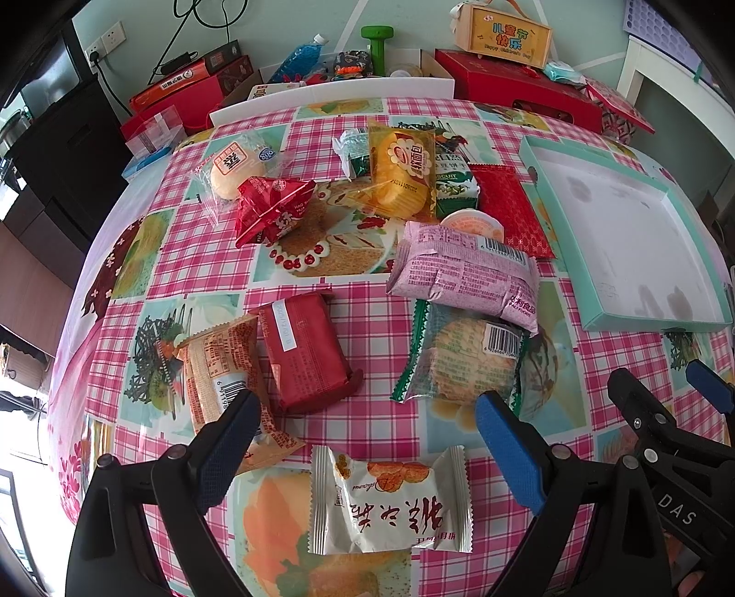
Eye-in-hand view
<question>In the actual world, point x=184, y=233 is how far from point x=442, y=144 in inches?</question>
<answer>12.0</answer>
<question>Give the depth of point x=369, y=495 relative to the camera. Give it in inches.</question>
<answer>5.0</answer>
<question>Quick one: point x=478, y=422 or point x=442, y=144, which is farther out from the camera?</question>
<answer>point x=442, y=144</answer>
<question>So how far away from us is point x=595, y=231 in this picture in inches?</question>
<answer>8.2</answer>
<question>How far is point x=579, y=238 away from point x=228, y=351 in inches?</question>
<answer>12.0</answer>
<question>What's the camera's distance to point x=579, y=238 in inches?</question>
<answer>8.1</answer>
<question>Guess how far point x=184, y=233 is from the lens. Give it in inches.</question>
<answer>9.8</answer>
